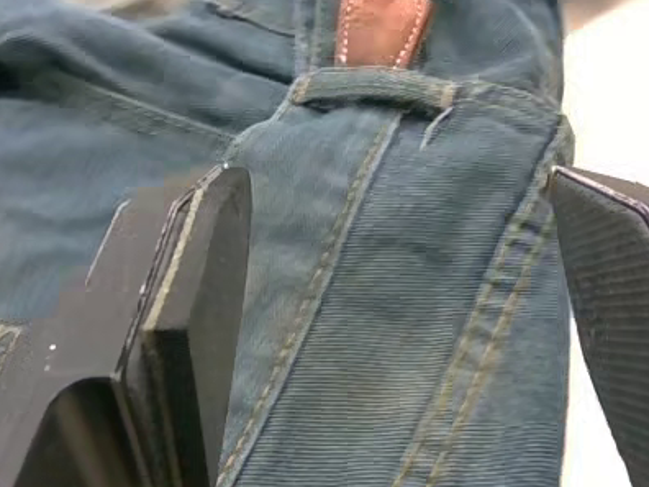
Prompt: What's the depth to the point at x=205, y=150? Roughly is fine. Don't use digits.
Response: Twenty-three centimetres.

Prompt: Ranking the point at x=128, y=427 and the point at x=297, y=322 by distance from the camera, which comes out farther?
Response: The point at x=297, y=322.

Prompt: What is the distance between the camera and the point at x=130, y=307? Roughly is fine. Don't use digits.
Response: Seven centimetres.

Prompt: How far is the point at x=205, y=150 away from the point at x=639, y=443? Roughly is fine. Don't use digits.
Response: Eighteen centimetres.

